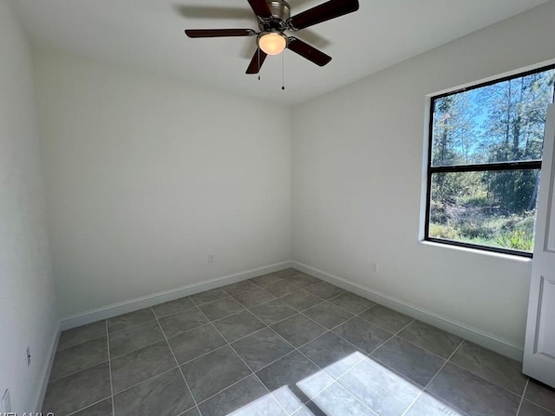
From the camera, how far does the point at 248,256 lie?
374 cm

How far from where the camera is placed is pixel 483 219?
2174 mm

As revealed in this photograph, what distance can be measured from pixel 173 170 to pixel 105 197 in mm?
764

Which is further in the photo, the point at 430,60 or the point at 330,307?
the point at 330,307

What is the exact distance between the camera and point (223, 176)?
11.1ft

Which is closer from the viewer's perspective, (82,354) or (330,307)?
(82,354)

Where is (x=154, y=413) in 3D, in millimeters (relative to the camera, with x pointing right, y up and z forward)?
(-792, -1326, 1564)

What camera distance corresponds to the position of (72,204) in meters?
2.46

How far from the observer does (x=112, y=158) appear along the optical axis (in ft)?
8.60

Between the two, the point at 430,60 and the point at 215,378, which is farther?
the point at 430,60

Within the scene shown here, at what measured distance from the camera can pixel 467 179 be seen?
226 cm

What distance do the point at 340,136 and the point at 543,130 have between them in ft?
6.20

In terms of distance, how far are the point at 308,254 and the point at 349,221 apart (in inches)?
39.5

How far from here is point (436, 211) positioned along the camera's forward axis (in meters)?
2.49

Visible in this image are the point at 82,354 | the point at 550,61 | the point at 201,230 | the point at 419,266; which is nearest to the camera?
the point at 550,61

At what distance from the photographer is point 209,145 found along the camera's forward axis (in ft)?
10.6

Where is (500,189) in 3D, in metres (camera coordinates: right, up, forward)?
(1.94, 0.16, 2.06)

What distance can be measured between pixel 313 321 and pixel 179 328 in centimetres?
140

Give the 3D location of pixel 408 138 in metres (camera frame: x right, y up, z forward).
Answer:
(1.39, 0.74, 2.53)

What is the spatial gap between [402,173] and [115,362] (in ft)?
10.6

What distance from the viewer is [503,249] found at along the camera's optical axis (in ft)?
6.74

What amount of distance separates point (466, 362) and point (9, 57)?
4.02 metres

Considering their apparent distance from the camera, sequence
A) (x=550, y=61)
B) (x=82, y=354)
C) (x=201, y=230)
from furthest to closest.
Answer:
(x=201, y=230), (x=82, y=354), (x=550, y=61)
